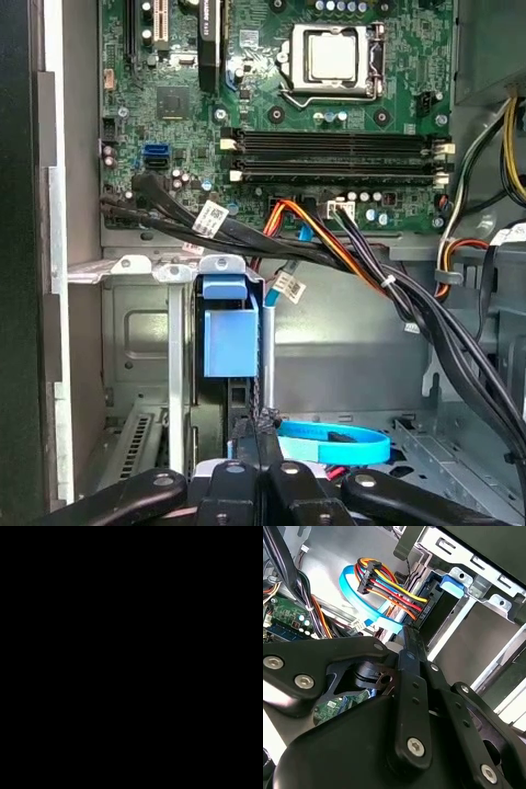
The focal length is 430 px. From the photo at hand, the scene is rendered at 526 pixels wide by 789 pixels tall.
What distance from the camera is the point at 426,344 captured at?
34.7 centimetres

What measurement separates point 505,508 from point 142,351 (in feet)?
0.780

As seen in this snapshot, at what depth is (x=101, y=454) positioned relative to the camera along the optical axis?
0.837 feet

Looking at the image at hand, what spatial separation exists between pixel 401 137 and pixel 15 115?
0.253 metres

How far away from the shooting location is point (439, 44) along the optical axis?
1.035 feet

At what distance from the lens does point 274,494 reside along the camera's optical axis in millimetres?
105

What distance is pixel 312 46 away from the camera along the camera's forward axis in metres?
0.298

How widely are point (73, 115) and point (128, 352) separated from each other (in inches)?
6.57

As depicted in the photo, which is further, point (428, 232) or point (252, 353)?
point (428, 232)

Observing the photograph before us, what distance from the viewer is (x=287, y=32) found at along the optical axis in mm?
299

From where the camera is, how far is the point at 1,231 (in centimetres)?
13.6

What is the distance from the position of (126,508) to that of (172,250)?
0.750 ft

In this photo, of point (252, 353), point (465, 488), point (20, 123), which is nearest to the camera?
point (20, 123)

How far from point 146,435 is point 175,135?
0.657 ft

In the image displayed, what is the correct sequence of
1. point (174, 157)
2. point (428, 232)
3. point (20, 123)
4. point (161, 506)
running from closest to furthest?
point (161, 506) < point (20, 123) < point (174, 157) < point (428, 232)

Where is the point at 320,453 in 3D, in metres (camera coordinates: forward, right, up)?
(0.164, 0.021, -0.072)

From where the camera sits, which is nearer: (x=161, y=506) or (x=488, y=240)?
(x=161, y=506)

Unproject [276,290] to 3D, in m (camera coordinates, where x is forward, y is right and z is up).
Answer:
(0.274, 0.008, -0.018)

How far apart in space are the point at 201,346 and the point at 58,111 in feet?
0.326

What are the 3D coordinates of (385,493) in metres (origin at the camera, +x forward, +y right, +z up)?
(0.105, 0.029, -0.055)

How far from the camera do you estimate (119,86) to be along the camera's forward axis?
0.936 ft

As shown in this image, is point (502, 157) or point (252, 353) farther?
point (502, 157)

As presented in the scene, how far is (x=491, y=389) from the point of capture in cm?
23.7
